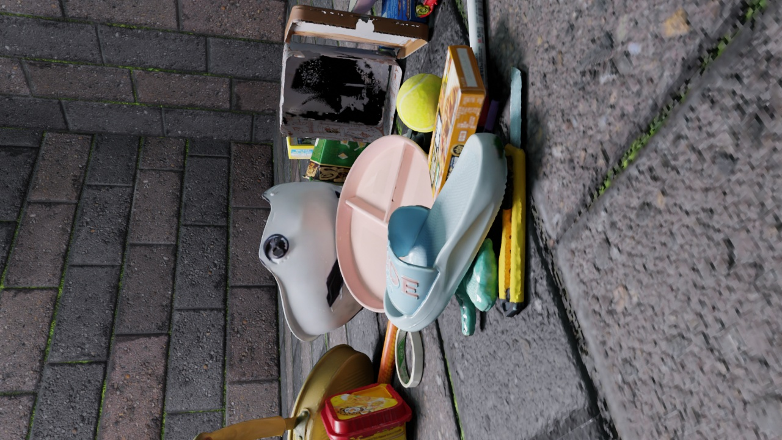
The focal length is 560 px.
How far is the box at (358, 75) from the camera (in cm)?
81.3
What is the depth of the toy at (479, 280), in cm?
54.2
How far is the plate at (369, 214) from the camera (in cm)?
73.0
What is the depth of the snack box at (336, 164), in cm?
100.7
